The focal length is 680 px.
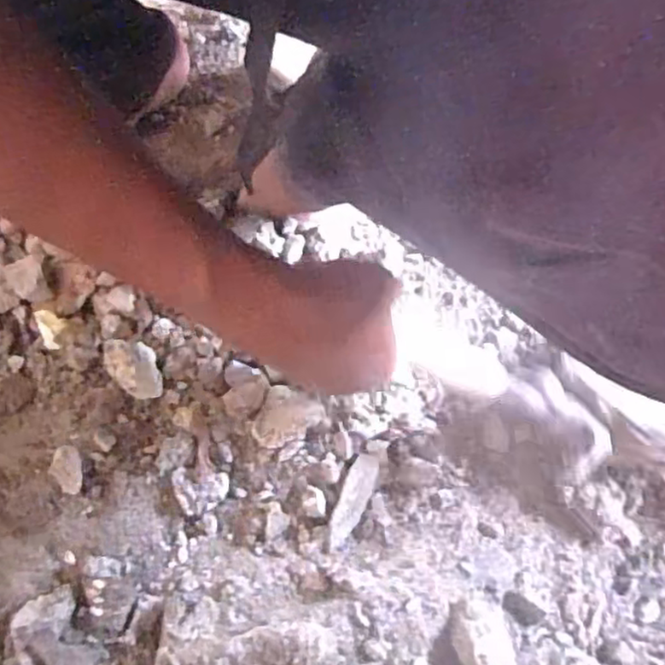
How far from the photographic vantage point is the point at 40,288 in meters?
0.493

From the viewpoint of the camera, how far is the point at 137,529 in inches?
19.00

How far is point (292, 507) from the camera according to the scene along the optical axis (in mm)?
501

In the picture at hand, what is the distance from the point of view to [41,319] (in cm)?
49.9

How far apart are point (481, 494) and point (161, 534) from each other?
0.246 m

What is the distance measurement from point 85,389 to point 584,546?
39.6cm

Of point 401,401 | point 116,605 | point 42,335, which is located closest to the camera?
point 116,605

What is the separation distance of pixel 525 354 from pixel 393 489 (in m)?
0.169

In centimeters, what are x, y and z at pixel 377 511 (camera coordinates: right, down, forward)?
(2.7, 12.8, 52.0)

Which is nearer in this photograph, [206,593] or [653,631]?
[206,593]

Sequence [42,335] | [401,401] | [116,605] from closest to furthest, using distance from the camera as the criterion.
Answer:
[116,605]
[42,335]
[401,401]

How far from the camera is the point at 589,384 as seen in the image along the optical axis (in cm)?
53.5

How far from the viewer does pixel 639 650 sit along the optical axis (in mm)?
555

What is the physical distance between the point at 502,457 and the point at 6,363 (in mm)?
399

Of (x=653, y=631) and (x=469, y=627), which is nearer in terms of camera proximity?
(x=469, y=627)

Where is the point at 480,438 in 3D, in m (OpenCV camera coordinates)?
(0.111, 0.082, 0.583)

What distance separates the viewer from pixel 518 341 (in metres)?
0.619

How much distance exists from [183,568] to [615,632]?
12.31 inches

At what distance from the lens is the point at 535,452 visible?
590 mm

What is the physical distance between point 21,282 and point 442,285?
354mm

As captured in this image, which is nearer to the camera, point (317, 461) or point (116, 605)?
point (116, 605)

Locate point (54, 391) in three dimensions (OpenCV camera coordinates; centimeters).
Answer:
(-21.8, 4.5, 50.5)

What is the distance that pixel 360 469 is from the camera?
51.9cm
